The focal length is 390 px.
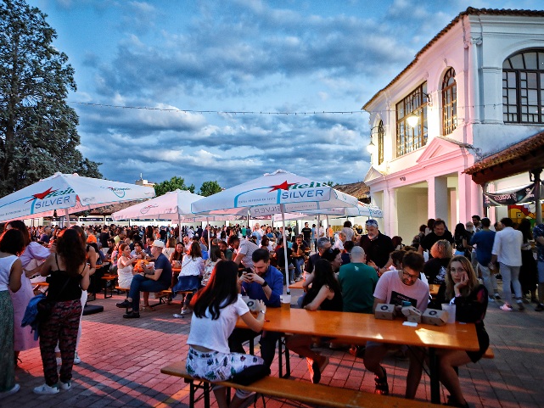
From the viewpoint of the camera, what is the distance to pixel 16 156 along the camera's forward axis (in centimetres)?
2131

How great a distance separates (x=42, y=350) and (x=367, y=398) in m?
3.27

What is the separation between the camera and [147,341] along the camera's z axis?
6006 mm

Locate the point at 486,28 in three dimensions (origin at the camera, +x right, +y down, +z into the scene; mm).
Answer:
(7460, -6107, 13823)

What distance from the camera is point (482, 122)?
13693 millimetres

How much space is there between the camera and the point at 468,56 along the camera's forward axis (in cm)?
1394

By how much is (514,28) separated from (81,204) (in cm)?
1507

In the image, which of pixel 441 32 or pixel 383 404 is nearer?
pixel 383 404

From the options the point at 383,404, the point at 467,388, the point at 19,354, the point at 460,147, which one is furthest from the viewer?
the point at 460,147

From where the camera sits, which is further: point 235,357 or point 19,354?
point 19,354

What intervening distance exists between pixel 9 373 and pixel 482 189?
13.7 metres

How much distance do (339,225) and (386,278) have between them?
2853cm

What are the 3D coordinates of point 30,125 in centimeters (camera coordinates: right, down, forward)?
(-1390, -450, 2236)

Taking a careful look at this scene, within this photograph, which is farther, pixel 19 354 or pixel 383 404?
pixel 19 354

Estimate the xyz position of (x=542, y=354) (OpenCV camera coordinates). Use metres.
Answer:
(3.56, 1.98, 5.25)

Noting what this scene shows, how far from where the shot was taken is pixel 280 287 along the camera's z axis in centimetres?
466

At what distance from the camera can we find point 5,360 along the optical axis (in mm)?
3928

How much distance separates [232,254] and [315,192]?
15.7 ft

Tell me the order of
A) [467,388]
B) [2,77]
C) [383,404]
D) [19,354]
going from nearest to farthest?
[383,404], [467,388], [19,354], [2,77]

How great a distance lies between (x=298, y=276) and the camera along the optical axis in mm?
13851

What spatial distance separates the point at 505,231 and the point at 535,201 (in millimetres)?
3236

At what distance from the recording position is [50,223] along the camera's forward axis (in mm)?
33712

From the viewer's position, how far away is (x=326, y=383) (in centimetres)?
426
